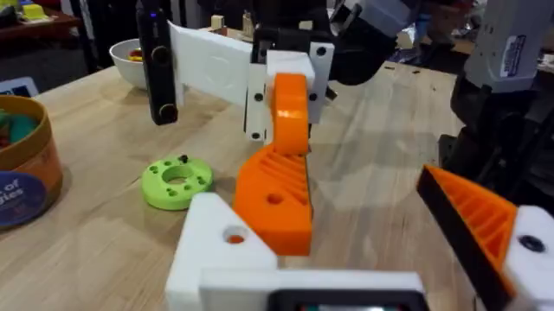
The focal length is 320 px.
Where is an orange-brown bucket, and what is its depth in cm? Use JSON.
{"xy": [31, 176], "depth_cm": 32.1}
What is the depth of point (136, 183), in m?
0.41
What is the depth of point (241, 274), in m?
0.13
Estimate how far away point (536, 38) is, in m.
0.34
